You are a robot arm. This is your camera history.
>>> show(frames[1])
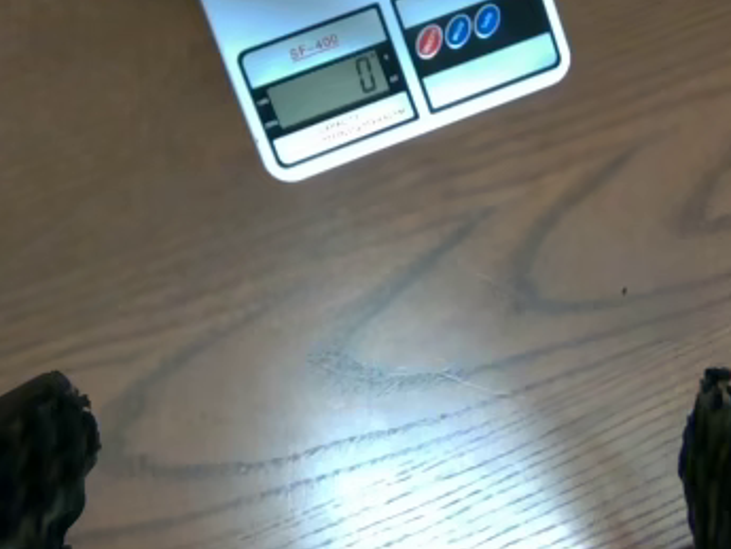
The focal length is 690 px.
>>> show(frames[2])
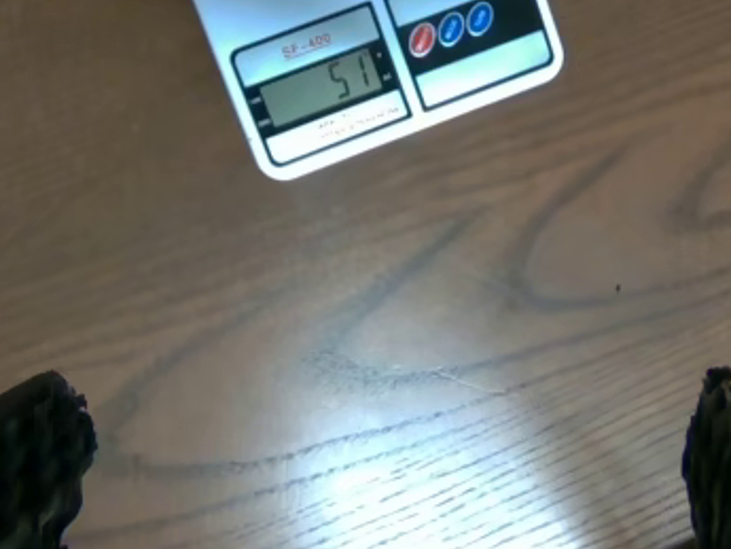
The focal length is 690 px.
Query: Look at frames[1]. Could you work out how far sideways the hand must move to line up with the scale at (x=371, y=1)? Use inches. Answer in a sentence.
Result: That's 0.4 inches left.
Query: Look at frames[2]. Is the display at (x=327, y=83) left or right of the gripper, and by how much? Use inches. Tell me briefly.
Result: Just about 1.2 inches left.
